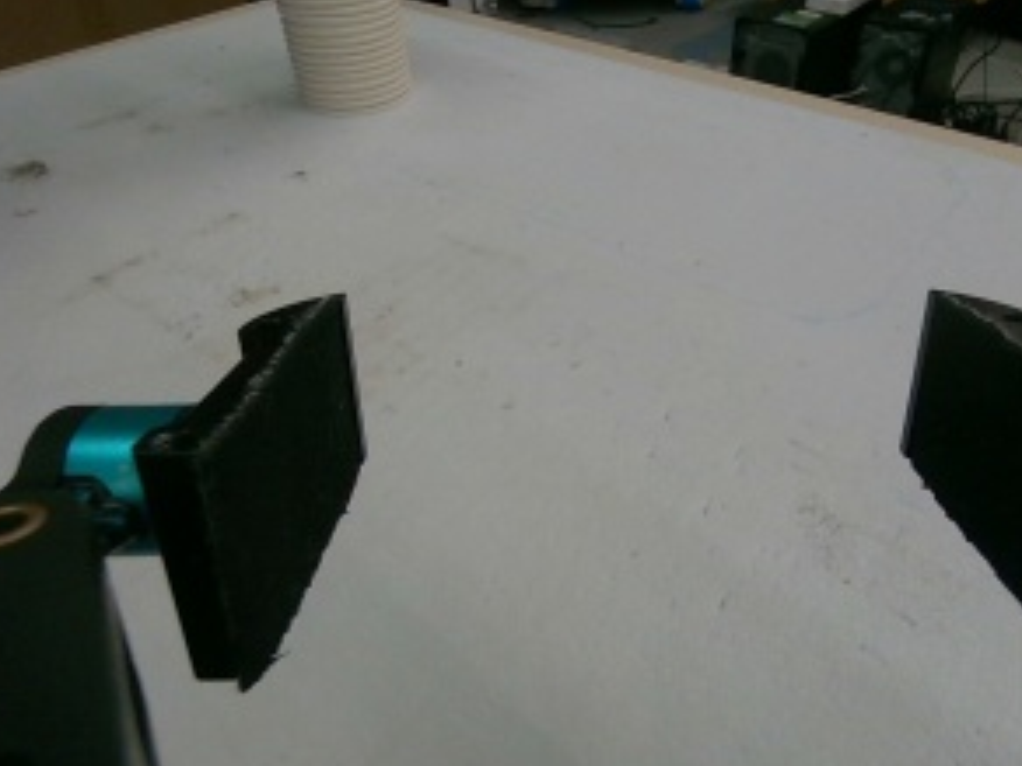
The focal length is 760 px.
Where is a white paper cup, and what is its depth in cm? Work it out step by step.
Location: (348, 5)
Edges: (287, 41), (401, 25)
Span in pixels = √((401 − 287)² + (41 − 25)²) = 115 px
Actual span ≈ 6.9 cm
Distance from the camera = focal length × actual span / span in pixels = 760 × 6.9 / 115 = 45.6 cm
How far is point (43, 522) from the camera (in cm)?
6.4
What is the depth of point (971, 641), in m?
0.201
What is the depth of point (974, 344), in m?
0.097
